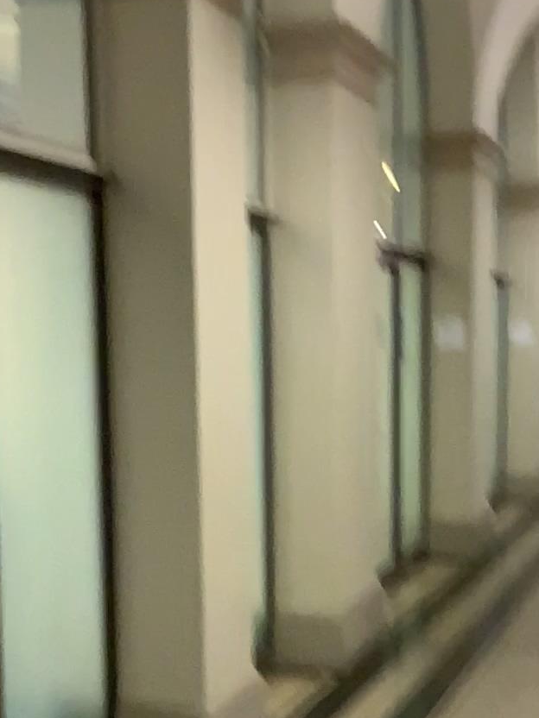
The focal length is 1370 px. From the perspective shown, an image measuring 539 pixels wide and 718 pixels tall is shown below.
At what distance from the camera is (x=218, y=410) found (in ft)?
16.4

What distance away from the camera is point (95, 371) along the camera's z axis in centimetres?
489

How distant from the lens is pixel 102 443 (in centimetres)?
490

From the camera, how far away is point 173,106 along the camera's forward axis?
490 cm

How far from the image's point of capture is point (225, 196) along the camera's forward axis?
5051 mm

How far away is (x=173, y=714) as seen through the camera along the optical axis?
4.94 m
